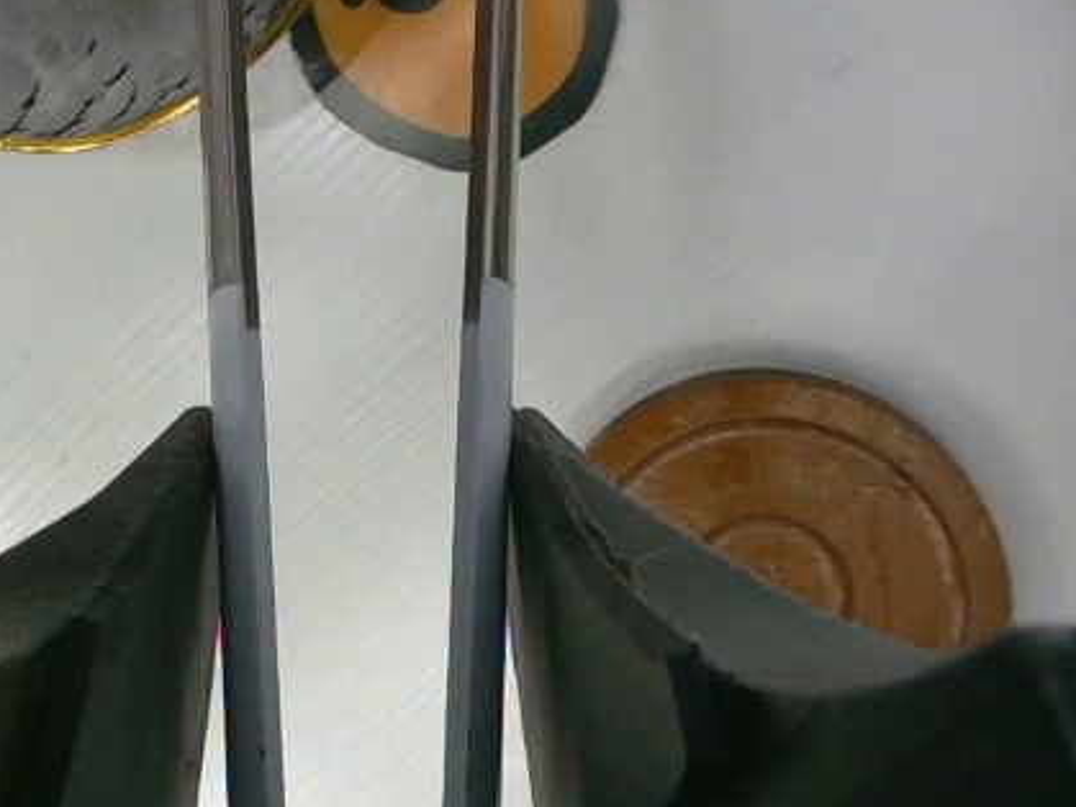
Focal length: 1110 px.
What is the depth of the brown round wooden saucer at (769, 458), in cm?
24.8
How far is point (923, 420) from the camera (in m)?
0.261
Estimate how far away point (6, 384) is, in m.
0.333
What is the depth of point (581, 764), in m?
0.084
